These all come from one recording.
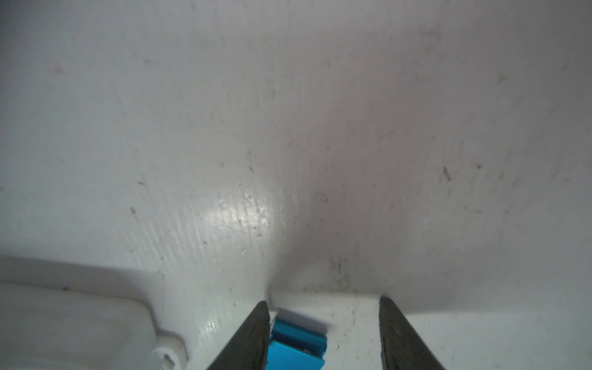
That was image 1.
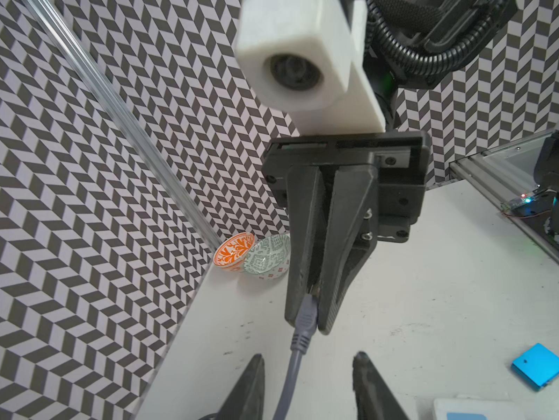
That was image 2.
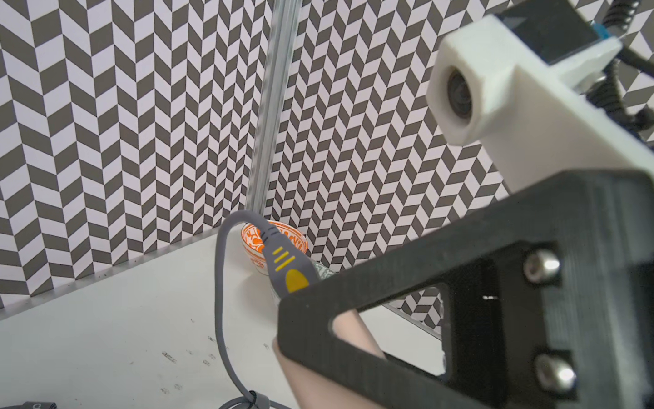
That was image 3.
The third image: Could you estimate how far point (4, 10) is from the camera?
27.1cm

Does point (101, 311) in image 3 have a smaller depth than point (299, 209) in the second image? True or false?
false

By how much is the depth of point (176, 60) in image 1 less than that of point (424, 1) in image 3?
43.0cm

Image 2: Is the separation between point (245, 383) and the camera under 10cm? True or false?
true

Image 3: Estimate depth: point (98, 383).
28.4cm

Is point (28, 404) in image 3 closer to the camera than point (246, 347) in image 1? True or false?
false

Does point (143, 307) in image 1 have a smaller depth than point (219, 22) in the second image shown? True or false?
true

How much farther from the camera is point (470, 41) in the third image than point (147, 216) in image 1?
3.3cm

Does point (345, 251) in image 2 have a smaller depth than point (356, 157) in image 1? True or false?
false

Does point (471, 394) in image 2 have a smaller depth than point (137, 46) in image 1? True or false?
false

